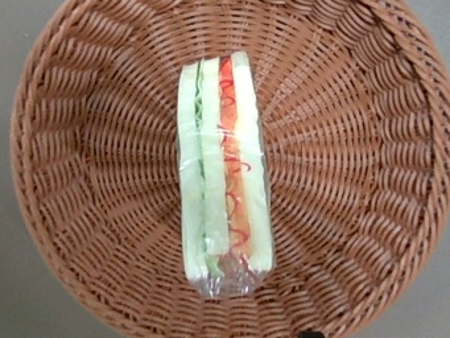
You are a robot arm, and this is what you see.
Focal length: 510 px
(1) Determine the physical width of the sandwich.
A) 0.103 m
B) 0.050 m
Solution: B) 0.050 m
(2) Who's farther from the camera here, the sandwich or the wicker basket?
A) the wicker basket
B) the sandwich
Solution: A) the wicker basket
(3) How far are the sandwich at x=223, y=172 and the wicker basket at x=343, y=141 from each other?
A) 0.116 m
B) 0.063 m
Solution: A) 0.116 m
